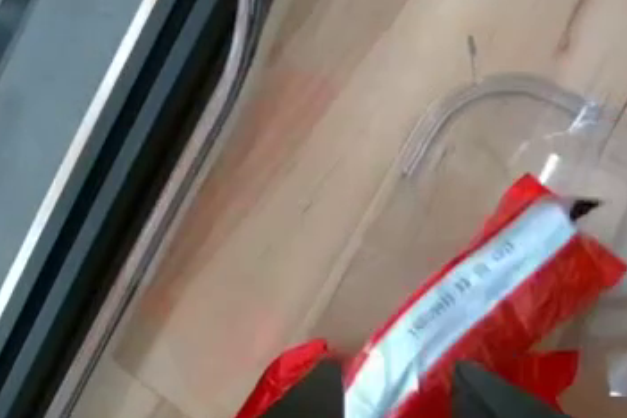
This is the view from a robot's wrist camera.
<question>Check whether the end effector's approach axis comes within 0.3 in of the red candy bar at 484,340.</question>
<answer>nope</answer>
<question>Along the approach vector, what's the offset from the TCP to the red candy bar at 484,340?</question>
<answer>about 1.5 cm</answer>
